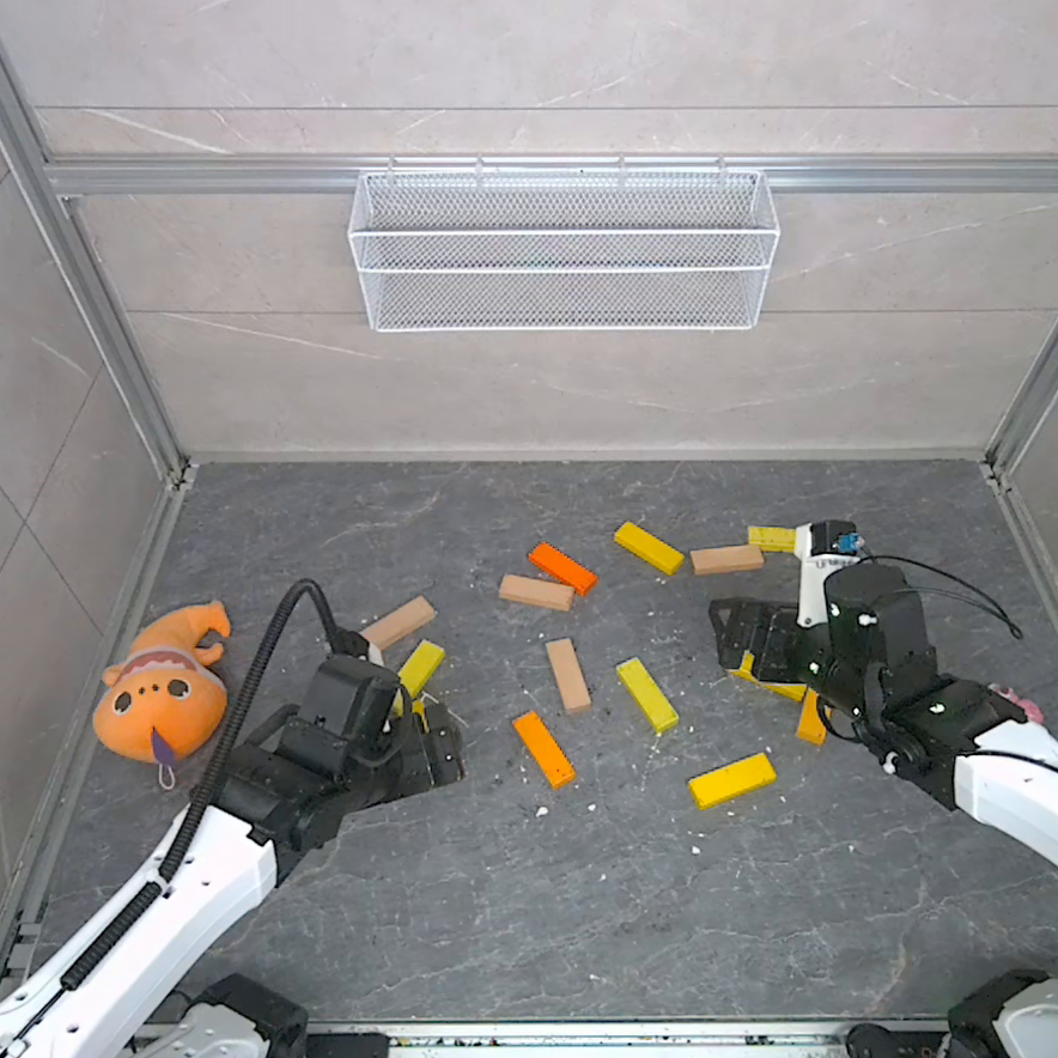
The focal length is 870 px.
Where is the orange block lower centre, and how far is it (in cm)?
(551, 758), 93.7 cm
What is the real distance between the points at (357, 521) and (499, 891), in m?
0.52
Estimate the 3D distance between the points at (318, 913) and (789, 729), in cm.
52.6
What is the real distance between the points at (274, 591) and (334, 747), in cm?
52.3
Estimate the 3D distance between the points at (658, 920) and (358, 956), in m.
0.29
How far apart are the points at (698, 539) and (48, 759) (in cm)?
81.7
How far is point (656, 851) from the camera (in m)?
0.88
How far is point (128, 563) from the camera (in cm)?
118.3
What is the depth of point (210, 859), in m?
0.52
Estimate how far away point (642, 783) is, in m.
0.93
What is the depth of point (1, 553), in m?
0.90
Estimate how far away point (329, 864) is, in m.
0.88
